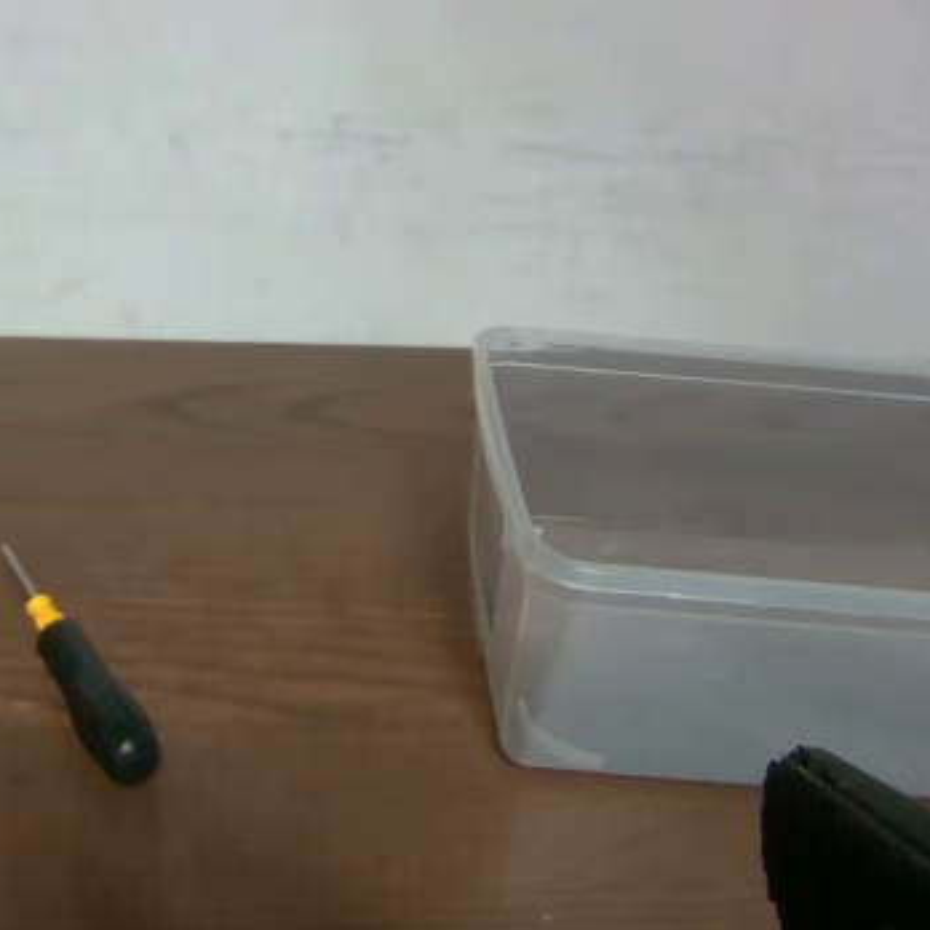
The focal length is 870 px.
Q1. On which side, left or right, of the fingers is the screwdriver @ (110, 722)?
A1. That's left.

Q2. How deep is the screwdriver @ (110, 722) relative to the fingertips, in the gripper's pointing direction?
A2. Estimated 0.157 metres.

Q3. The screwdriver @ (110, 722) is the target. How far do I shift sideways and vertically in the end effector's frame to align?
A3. Move the gripper 0.079 metres to the left and 0.129 metres down.

